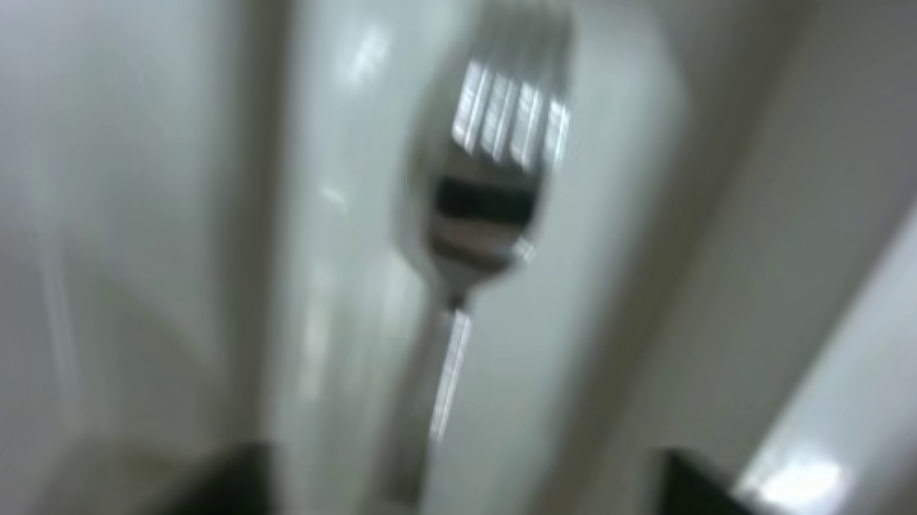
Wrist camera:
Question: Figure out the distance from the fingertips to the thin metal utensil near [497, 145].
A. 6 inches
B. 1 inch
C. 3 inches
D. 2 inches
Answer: C

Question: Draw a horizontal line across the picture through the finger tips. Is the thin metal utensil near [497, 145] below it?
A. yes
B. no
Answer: B

